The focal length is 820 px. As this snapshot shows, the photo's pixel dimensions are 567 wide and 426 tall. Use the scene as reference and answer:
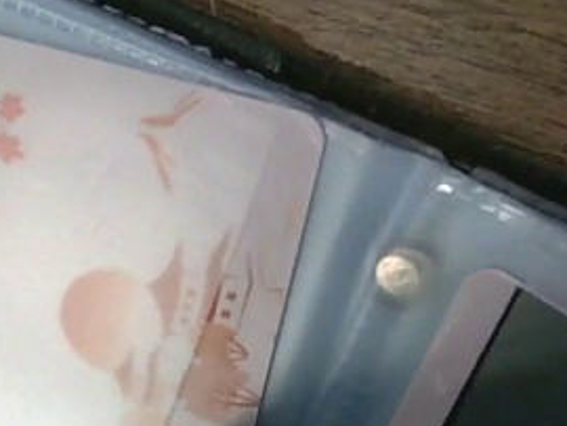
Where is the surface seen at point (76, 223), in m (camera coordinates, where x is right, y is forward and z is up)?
(-0.023, 0.089, -0.001)

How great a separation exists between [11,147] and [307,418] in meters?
0.044

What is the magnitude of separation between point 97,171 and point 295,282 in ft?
0.080

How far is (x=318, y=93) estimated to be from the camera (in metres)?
0.089

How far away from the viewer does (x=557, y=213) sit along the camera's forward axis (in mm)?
83

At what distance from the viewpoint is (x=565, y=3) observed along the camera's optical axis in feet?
0.259

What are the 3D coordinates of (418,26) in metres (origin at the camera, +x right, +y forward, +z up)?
(0.014, 0.084, 0.019)

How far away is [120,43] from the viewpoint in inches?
3.34

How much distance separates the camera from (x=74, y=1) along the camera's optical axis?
0.087 metres

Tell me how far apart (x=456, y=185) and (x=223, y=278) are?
0.026m

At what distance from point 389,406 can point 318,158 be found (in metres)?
0.027

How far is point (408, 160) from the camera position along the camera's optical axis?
0.081 metres

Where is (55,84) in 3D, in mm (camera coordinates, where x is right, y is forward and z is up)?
(-25, 87, 14)

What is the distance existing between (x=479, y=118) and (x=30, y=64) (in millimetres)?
48

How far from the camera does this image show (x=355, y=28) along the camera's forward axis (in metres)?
0.086

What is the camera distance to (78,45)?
85mm

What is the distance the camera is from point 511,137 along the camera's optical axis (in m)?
0.083
